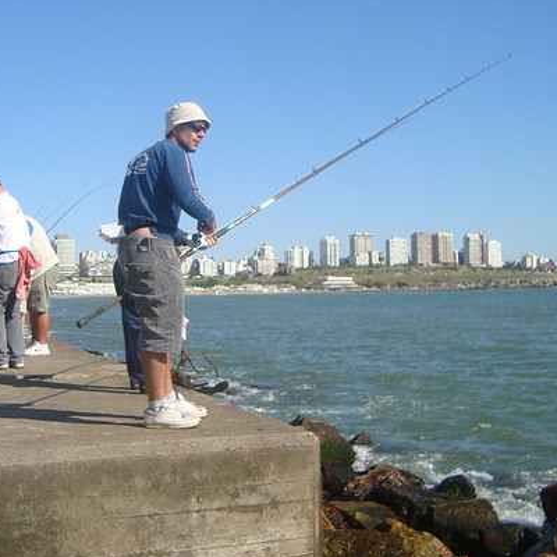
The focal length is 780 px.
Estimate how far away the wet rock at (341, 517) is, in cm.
601.6
